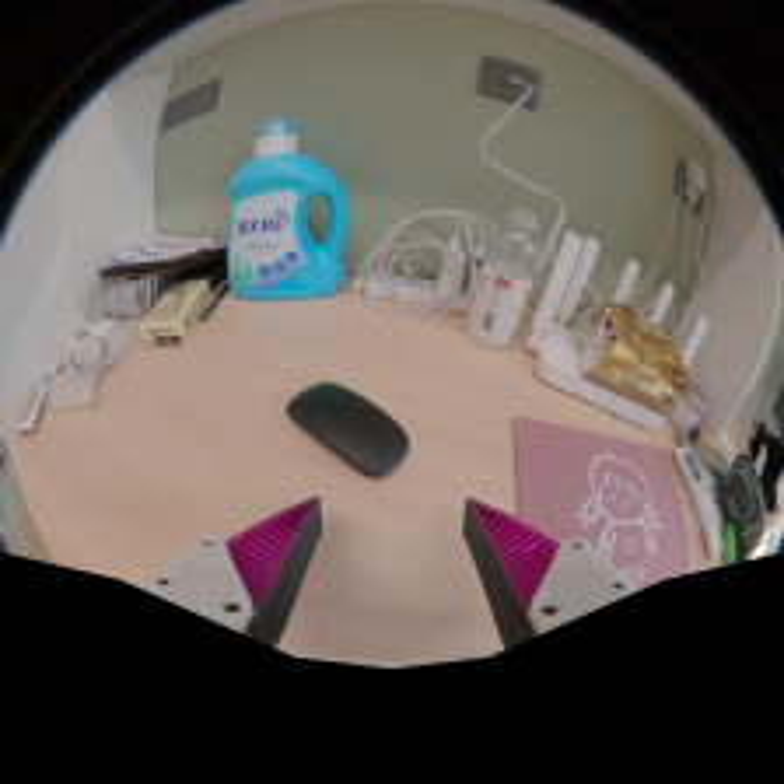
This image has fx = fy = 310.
### Check whether the width of the small dark mouse at (337, 418) is under 1 in.
No.

### Say how far the blue detergent bottle at (274, 250) is from the white router at (551, 337). No need to be exact. Answer in a sentence.
They're about 16 in apart.

### Of the small dark mouse at (337, 418) and the white router at (551, 337), which sits deeper in the scene? Answer in a sentence.
My answer is the white router.

